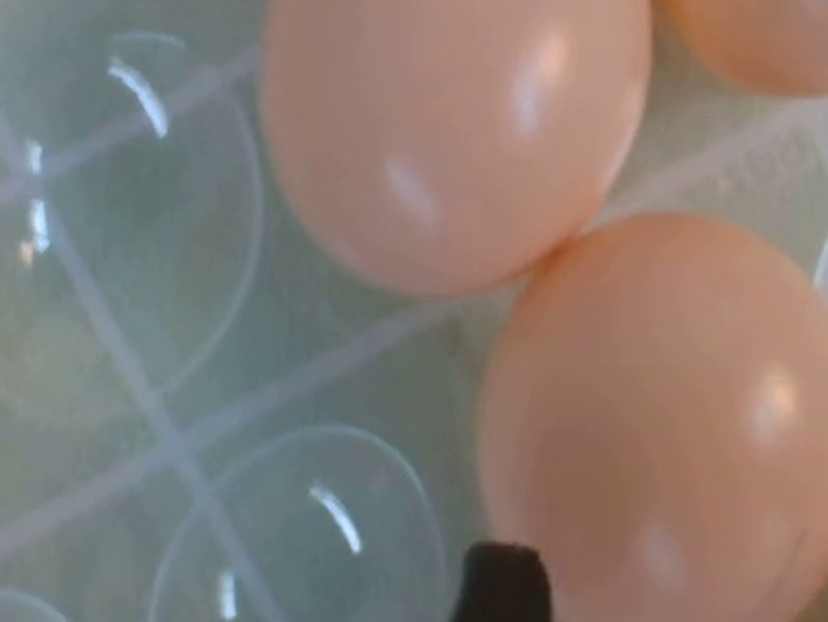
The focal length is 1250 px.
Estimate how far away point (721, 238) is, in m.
0.14
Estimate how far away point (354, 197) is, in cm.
13.5
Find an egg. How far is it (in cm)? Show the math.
Pixel: (457, 42)
Edge pixels: (261, 81), (647, 81)
Size in the image = 647 − 261 = 386 px
True size ≈ 4.2 cm
Distance = focal length × true size / size in the image = 1250 × 4.2 / 386 = 13.6 cm
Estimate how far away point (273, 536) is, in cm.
16.6
